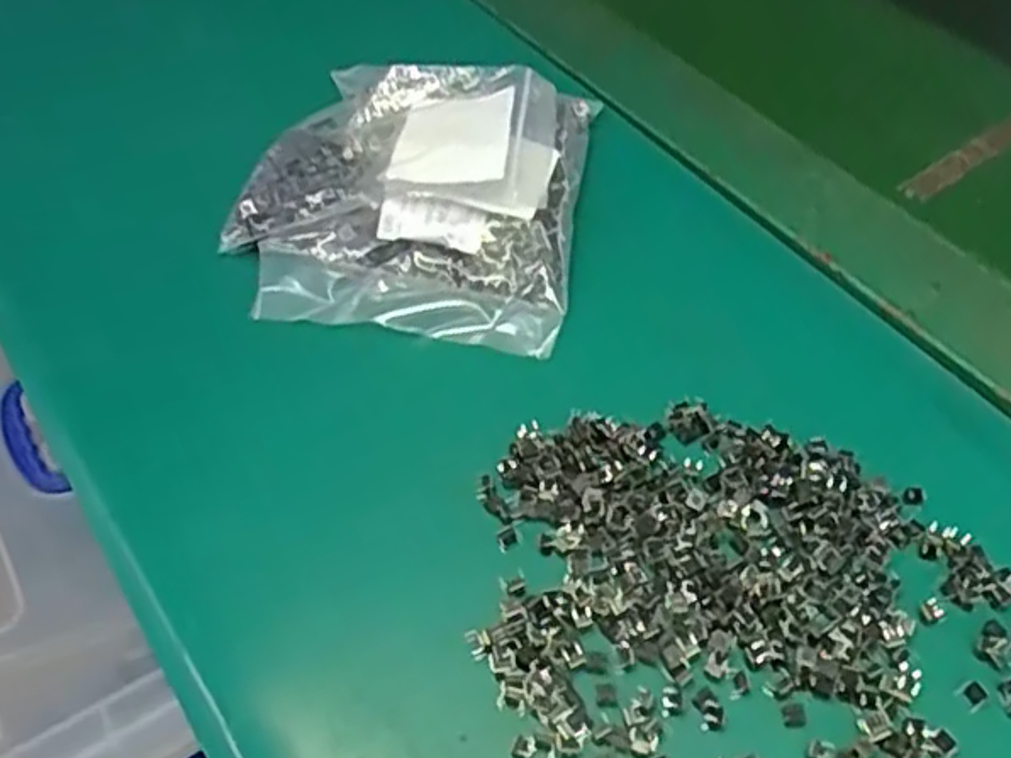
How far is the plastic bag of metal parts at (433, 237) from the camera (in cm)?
43.4
